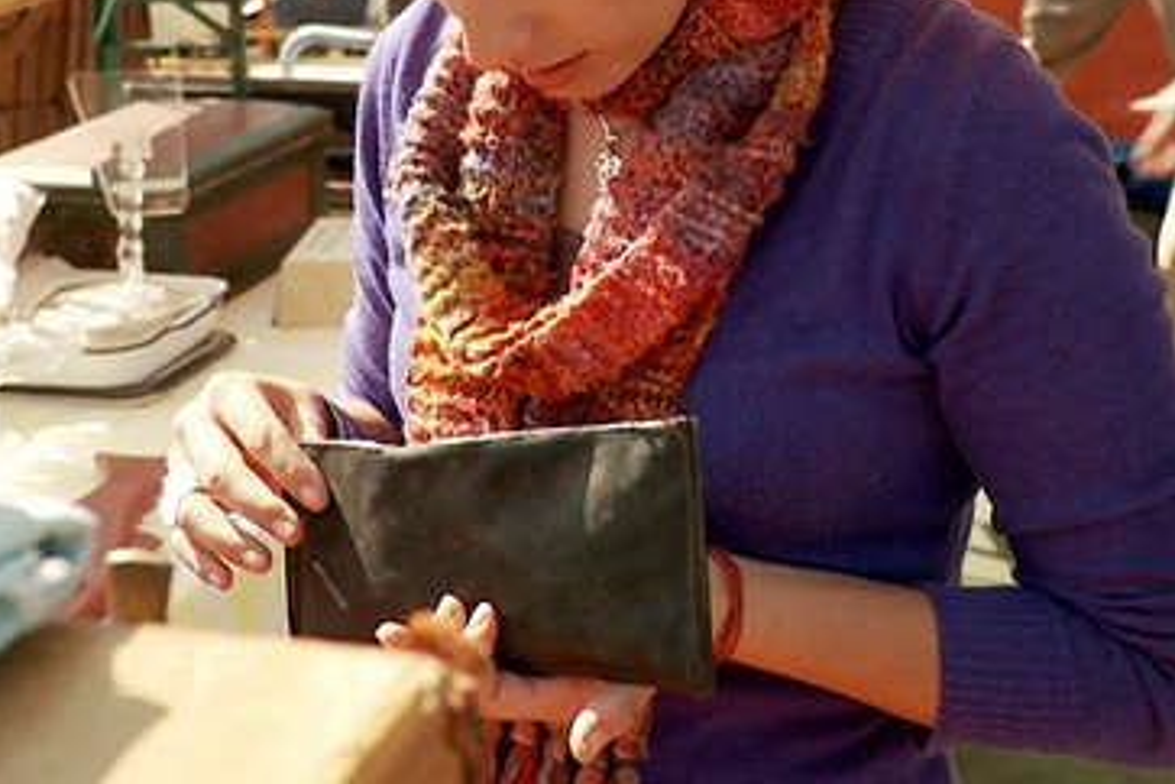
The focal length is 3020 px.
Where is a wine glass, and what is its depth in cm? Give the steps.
Position in the image: (137, 173)
Opposite edges: (134, 69), (140, 315)
Size in pixels = sqrt((140 - 134)**2 + (315 - 69)**2) = 246 px
Real size ~ 22.4 cm
Depth = focal length * real size / size in pixels = 3020 * 22.4 / 246 = 275.0 cm
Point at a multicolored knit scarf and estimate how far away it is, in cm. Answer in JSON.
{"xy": [645, 212], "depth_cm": 174.3}
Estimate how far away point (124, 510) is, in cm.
221.8
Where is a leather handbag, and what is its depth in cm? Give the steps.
Position in the image: (522, 545)
Opposite edges: (305, 526), (707, 565)
Size in pixels = sqrt((707 - 305)**2 + (565 - 526)**2) = 404 px
Real size ~ 21.5 cm
Depth = focal length * real size / size in pixels = 3020 * 21.5 / 404 = 160.7 cm
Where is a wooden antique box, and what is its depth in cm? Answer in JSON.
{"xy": [221, 192], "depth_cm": 287.1}
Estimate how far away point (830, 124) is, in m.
1.729
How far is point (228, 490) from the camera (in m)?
1.713
